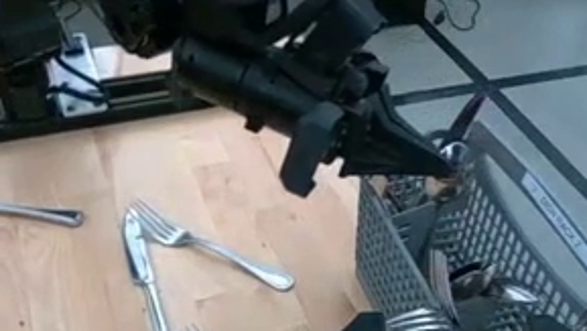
Taking depth into account, what's the distance between pixel (543, 86) and pixel (549, 80) (meters)?

0.066 m.

Which lies at the greater depth: pixel (94, 92) or pixel (510, 3)?

Pixel (510, 3).

Of pixel (543, 86) and pixel (1, 191), which one is farther from the camera?

Pixel (543, 86).

Which of pixel (291, 267) and pixel (549, 80) is at the greater distance from the camera?

Pixel (549, 80).

Can you tell how far pixel (393, 228) is from the camera (meters)?

0.538 m.

Could you tell me how far apart pixel (510, 3) and pixel (1, 191) really are (meters)?

2.852 m.

